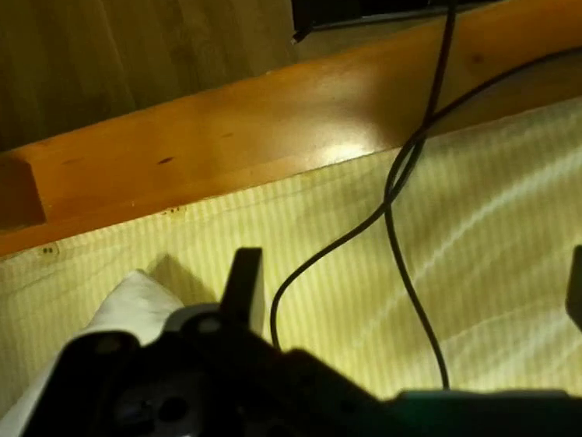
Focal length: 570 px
The surface at (x=565, y=22) has a depth from the camera of 30.8 cm.
From where the picture was taken, the surface at (x=478, y=150) is about 41.9 cm away.
From the lens, the surface at (x=40, y=383) is about 40.3 cm away.
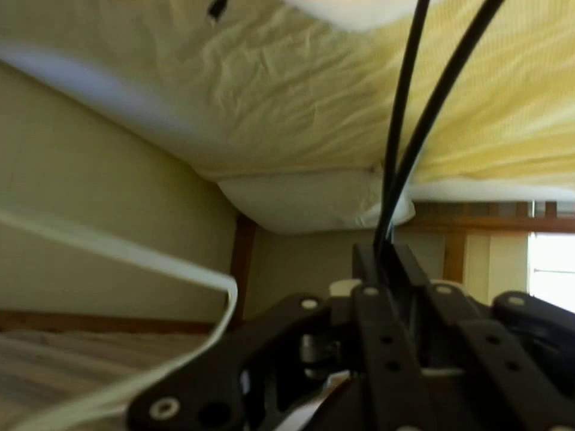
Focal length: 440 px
The surface at (x=459, y=376) has a depth from the camera of 9.3 cm.
From where the picture was taken, the surface at (x=226, y=264) is about 199.0 cm away.
From the lens, the surface at (x=152, y=210) is about 158.2 cm away.
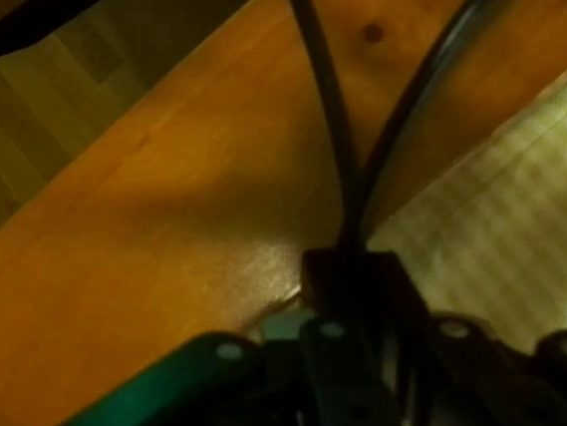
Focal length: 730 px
The surface at (x=452, y=208) has a depth from the camera of 26.6 cm.
From where the picture was taken, the surface at (x=232, y=180) is about 17.8 cm away.
From the lens, the surface at (x=552, y=147) is about 26.2 cm away.
